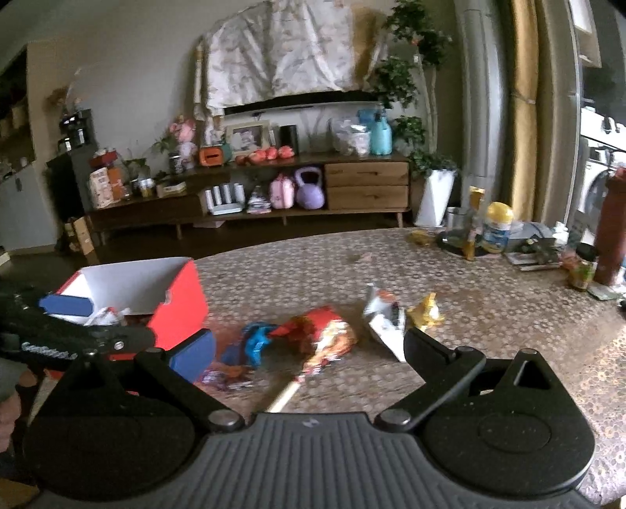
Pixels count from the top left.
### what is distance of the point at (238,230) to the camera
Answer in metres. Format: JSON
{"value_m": 2.07}

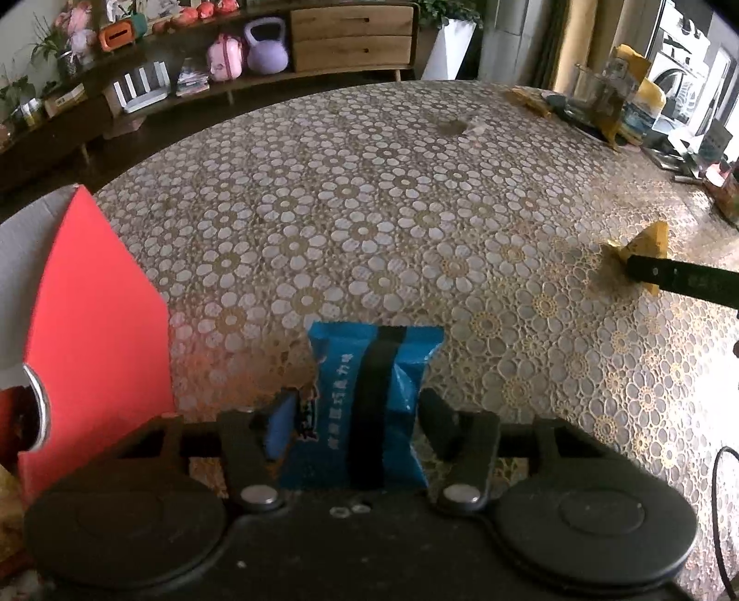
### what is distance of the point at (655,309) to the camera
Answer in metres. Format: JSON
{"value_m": 0.21}

